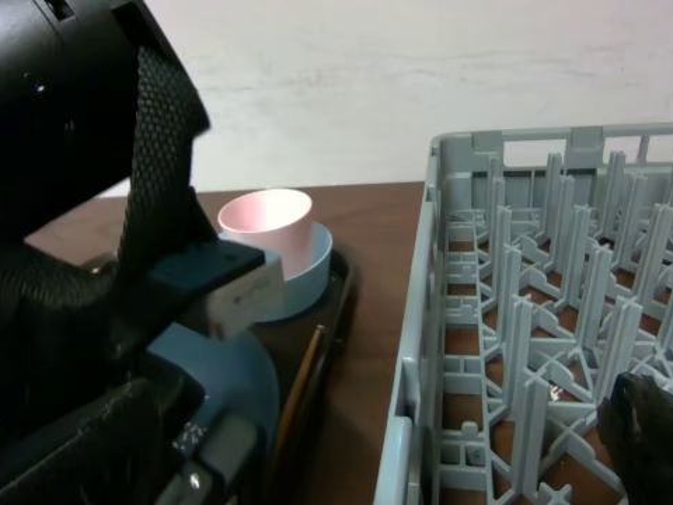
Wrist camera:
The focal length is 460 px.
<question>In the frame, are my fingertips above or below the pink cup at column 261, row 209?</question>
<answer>below</answer>
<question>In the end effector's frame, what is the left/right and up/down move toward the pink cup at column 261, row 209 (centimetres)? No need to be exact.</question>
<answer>left by 10 cm / down by 6 cm</answer>
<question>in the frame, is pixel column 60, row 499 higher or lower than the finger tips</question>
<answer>lower</answer>
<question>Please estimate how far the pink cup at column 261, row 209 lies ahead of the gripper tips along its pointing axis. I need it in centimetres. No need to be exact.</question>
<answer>about 30 cm</answer>
